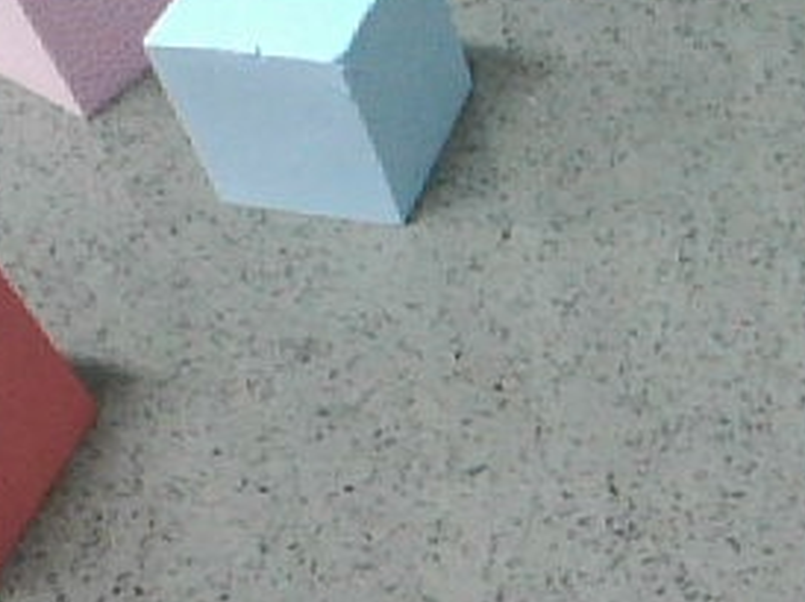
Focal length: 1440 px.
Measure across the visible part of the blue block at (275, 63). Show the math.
True span: about 9.3 cm
Edge pixels: (150, 56), (469, 74)
Apparent span = sqrt((469 - 150)^2 + (74 - 56)^2) = 320 px
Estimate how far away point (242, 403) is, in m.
0.379
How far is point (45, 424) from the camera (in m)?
0.365
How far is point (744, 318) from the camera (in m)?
0.368
